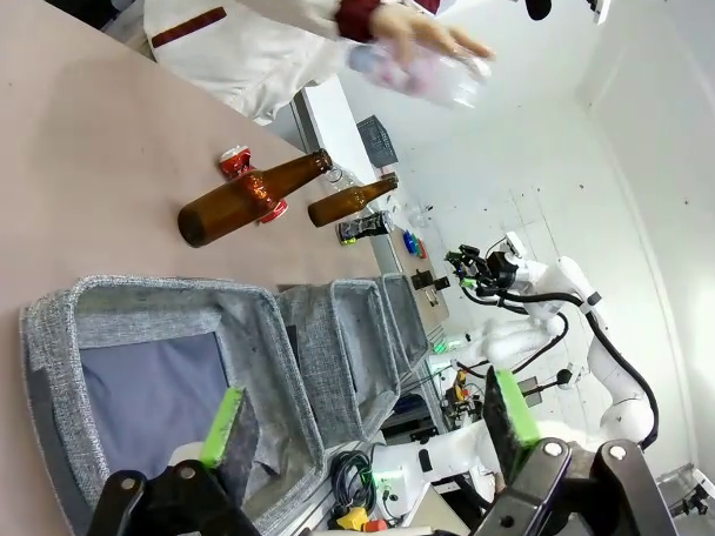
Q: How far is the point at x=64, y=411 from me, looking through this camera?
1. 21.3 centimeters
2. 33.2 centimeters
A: 1. 21.3 centimeters
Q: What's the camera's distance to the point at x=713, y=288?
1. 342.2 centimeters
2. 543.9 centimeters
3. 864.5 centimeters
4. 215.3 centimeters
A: 4. 215.3 centimeters
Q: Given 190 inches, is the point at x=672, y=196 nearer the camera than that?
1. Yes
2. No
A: 1. Yes
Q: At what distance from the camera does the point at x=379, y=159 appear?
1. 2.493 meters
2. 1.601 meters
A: 1. 2.493 meters
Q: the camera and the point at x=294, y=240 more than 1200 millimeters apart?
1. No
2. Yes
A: 1. No
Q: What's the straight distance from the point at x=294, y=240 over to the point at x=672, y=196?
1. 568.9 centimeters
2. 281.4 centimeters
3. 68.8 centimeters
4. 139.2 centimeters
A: 2. 281.4 centimeters
